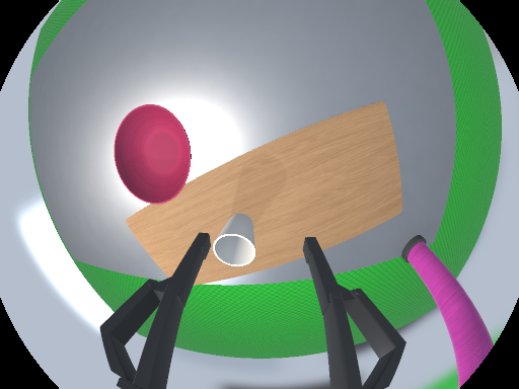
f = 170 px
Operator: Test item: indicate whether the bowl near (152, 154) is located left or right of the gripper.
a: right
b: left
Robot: b: left
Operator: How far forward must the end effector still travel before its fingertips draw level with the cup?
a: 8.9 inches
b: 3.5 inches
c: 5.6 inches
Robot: c: 5.6 inches
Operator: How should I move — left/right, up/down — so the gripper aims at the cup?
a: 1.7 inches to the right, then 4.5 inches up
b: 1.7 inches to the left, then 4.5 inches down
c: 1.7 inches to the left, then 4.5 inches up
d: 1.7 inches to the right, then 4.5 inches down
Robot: b: 1.7 inches to the left, then 4.5 inches down
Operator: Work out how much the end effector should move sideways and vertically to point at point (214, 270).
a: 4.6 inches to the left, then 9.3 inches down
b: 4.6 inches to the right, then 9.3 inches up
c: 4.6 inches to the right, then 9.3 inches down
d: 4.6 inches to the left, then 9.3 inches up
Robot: a: 4.6 inches to the left, then 9.3 inches down
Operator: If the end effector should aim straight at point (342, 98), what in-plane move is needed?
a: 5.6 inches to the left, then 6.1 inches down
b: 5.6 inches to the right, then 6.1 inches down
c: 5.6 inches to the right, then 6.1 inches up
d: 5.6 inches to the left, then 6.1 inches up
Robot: c: 5.6 inches to the right, then 6.1 inches up
